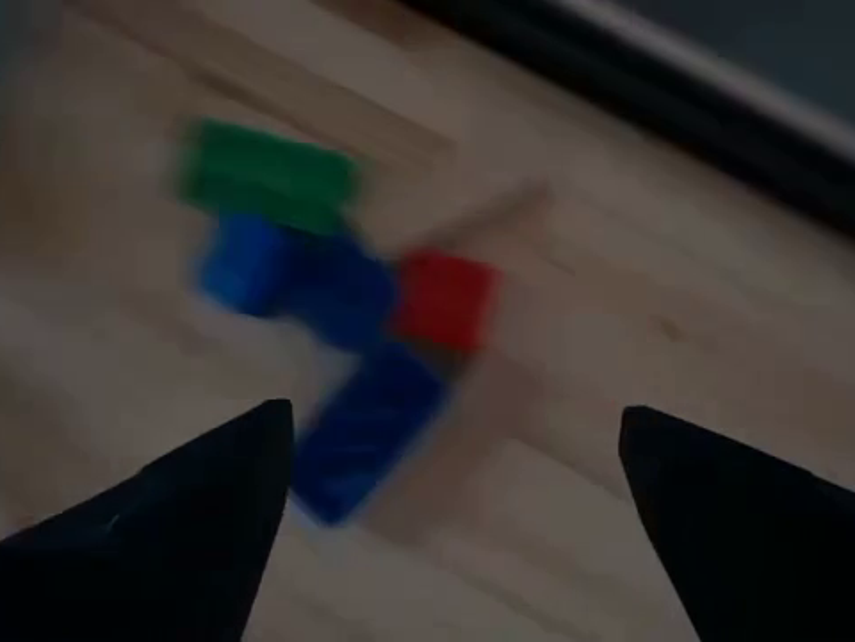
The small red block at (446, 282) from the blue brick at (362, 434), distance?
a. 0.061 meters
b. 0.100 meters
a.
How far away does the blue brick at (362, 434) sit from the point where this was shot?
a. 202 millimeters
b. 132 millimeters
a.
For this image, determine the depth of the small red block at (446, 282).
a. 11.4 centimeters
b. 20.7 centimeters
b.
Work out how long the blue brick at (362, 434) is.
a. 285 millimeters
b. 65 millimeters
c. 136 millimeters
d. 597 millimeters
b.
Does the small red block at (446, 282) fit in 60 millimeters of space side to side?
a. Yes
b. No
a.
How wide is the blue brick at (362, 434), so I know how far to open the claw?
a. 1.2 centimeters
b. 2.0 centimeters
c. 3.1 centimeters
c.
